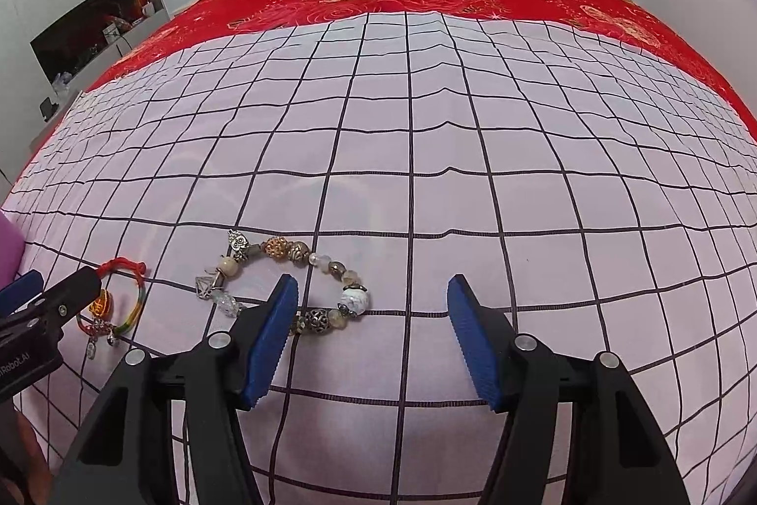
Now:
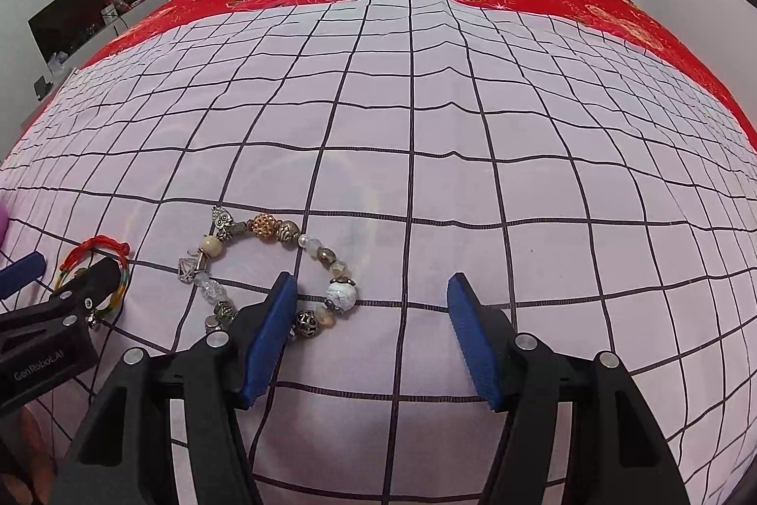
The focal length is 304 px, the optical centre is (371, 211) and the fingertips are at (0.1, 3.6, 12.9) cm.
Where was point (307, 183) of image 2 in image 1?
[315, 207]
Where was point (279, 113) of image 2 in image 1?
[286, 140]
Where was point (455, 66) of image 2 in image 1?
[451, 86]
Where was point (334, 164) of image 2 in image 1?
[340, 188]
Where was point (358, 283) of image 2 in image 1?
[369, 290]
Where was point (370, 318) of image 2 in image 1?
[376, 326]
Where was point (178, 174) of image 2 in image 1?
[192, 200]
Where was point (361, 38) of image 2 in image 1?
[360, 59]
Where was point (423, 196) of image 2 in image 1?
[423, 213]
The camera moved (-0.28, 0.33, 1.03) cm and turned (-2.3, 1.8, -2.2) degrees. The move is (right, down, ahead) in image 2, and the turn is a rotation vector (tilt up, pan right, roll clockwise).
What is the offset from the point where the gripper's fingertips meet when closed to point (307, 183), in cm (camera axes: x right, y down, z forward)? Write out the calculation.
Match in image 1: (315, 207)
Lens distortion: small
Corrected for the turn = (315, 207) rotated by (2.3, -1.8, 2.2) degrees = (305, 192)
Shift in y = 192 - 183 = 9 px, too small to triangulate
Depth ≈ 14.3 cm
Right of the camera = (x - centre x) · depth / focal length = (307 - 371) · 14.3 / 304 = -3.0 cm
Down from the camera = (y - centre y) · depth / focal length = (183 - 211) · 14.3 / 304 = -1.3 cm
From the fingertips = (right, down, depth) - fingertips = (-3.0, -1.3, 14.3) - (0.1, 3.6, 12.9) = (-3.1, -4.9, 1.4) cm
Is that point where the fingertips would close? no
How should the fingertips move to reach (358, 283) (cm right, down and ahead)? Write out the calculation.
Match in image 1: (369, 290)
Lens distortion: small
Corrected for the turn = (369, 290) rotated by (2.3, -1.8, 2.2) degrees = (357, 277)
Shift in y = 277 - 283 = -6 px, too small to triangulate
Depth ≈ 11.3 cm
Right of the camera = (x - centre x) · depth / focal length = (358 - 371) · 11.3 / 304 = -0.5 cm
Down from the camera = (y - centre y) · depth / focal length = (283 - 211) · 11.3 / 304 = 2.7 cm
From the fingertips = (right, down, depth) - fingertips = (-0.5, 2.7, 11.3) - (0.1, 3.6, 12.9) = (-0.6, -0.9, -1.6) cm
Is that point where the fingertips would close? maybe
